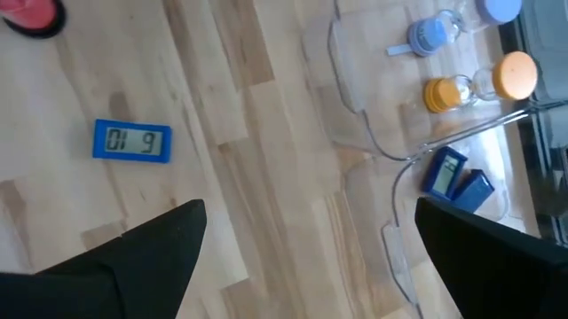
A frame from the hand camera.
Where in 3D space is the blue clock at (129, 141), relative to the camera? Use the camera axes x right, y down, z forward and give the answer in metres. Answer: [-0.146, -0.016, 0.259]
